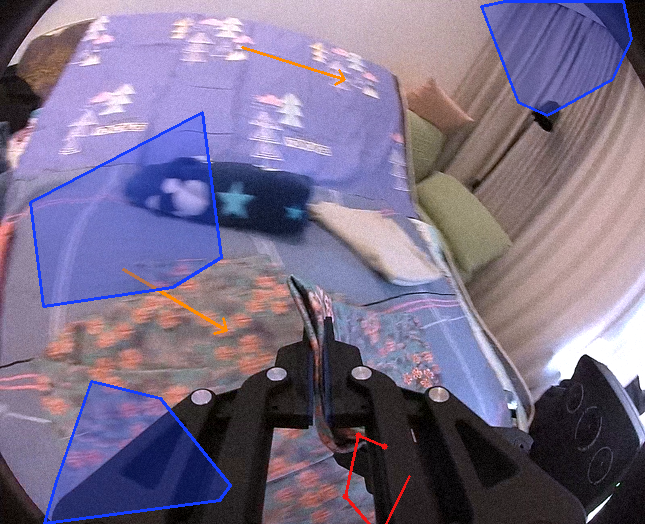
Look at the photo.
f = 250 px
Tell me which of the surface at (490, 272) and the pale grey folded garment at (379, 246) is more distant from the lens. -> The surface at (490, 272).
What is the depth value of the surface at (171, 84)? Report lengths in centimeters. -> 52.2 cm.
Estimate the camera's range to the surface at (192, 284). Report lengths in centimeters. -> 26.6 cm.
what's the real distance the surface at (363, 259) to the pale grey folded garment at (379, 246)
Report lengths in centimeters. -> 4.4 cm.
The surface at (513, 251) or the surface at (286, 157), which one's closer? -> The surface at (286, 157).
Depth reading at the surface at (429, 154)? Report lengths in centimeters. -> 121.6 cm.
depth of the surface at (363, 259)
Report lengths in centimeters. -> 45.5 cm.
